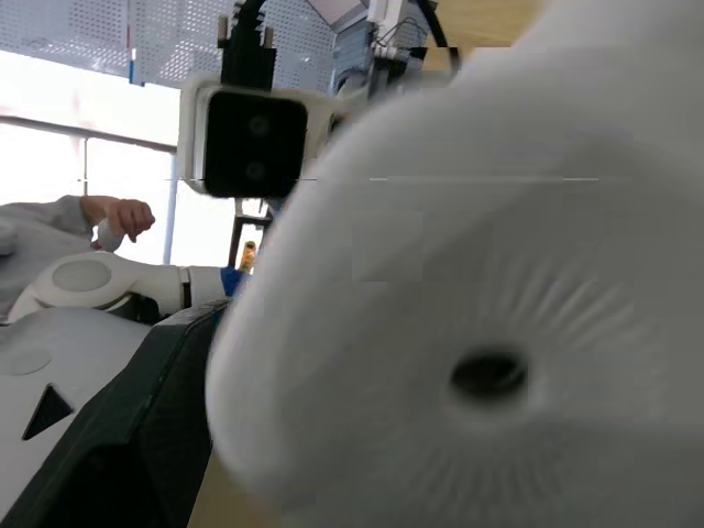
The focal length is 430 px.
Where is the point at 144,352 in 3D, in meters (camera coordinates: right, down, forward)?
(-0.035, 0.015, 0.072)

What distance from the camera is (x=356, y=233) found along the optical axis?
1.92 inches

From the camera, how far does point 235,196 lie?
0.574 feet

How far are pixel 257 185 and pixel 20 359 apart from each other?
196 millimetres

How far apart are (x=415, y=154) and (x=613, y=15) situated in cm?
3.8

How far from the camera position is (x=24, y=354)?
0.835 feet

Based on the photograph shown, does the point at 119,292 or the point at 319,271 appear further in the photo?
the point at 119,292

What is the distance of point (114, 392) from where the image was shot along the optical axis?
0.065 meters

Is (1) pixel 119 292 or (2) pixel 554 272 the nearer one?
(2) pixel 554 272

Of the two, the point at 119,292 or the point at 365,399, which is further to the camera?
the point at 119,292

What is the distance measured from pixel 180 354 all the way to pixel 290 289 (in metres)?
0.030

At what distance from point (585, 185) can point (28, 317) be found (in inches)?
13.70

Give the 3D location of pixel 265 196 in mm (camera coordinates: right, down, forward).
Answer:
(-37, -28, 180)

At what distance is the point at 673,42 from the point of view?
0.053 meters

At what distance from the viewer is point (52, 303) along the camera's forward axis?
304 mm

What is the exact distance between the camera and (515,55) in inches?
2.15

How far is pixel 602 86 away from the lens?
4.8 cm

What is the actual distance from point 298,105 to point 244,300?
0.455 ft

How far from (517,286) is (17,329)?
1.093ft

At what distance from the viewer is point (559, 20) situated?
67 millimetres

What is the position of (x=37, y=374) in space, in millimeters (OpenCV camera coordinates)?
(-179, 63, 241)
